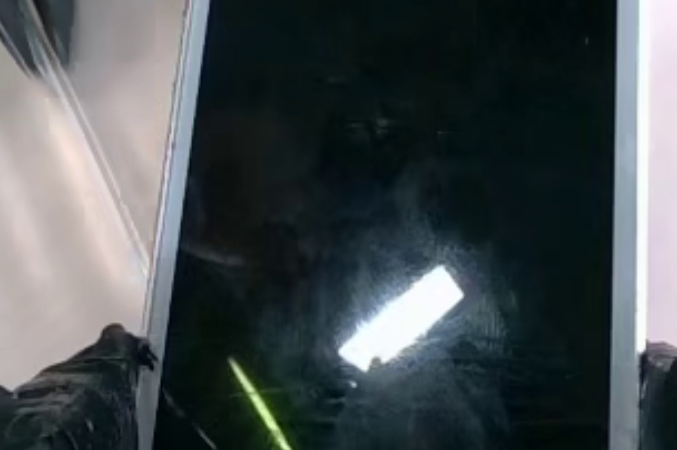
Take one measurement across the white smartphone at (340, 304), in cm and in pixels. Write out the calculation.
Real size ≈ 5.5 cm
Edge pixels: (150, 299), (639, 312)
Size in pixels = sqrt((639 - 150)^2 + (312 - 299)^2) = 489 px
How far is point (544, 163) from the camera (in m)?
0.097
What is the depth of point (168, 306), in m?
0.104
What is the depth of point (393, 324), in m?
0.096
